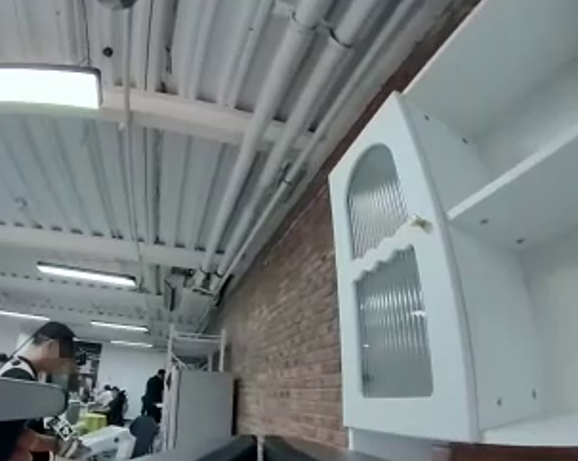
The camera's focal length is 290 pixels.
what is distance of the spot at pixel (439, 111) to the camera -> Looks like 59.4 cm.
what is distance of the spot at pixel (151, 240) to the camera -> Looks like 287.3 cm.
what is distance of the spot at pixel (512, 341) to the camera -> Looks like 37.3 cm.
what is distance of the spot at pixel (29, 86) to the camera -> Looks like 99.1 cm.
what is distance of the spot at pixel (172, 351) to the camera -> Looks like 293.4 cm.
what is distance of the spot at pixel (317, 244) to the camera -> Looks like 146.8 cm.
